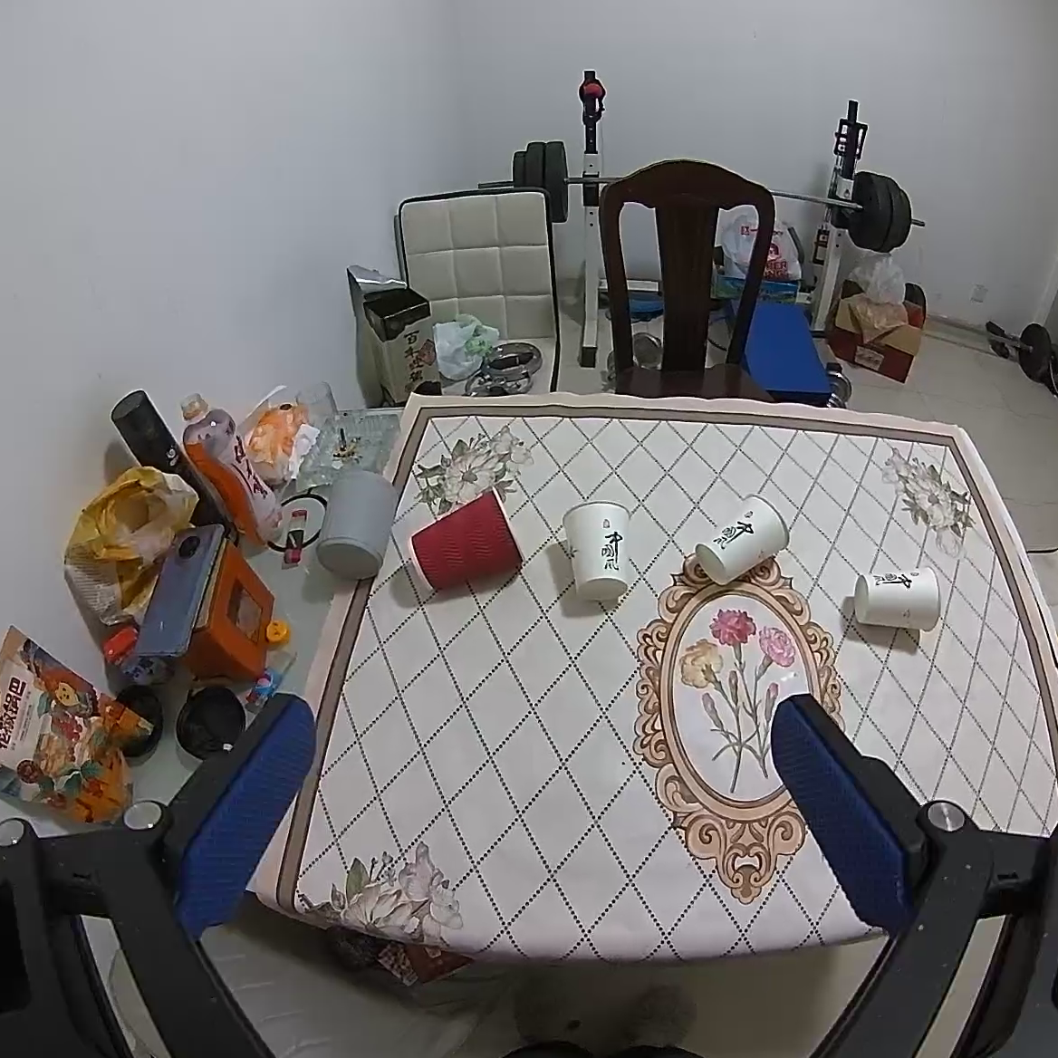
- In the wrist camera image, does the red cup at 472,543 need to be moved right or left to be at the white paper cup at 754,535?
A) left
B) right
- B
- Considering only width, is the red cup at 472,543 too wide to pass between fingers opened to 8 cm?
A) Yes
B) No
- A
